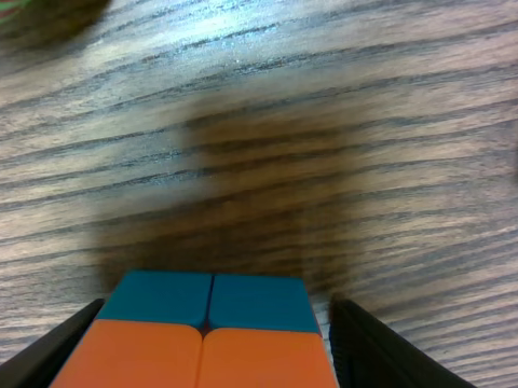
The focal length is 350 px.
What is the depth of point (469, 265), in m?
0.095
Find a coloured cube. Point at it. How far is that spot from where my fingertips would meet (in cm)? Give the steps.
Where the fingertips would meet: pixel (217, 321), depth ≈ 9.5 cm
Coloured cube: pixel (258, 302), depth ≈ 8.4 cm
Forward = object depth - fingertip depth = 8.4 - 9.5 = -1.1 cm
Right of the fingertips ≈ 1.0 cm
Down from the fingertips ≈ -0.8 cm
Straight-line distance = √(forward² + right² + down²) = √((-1.1)² + 1.0² + (-0.8)²) = 1.7 cm
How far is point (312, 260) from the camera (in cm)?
9.7
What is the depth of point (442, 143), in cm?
8.7
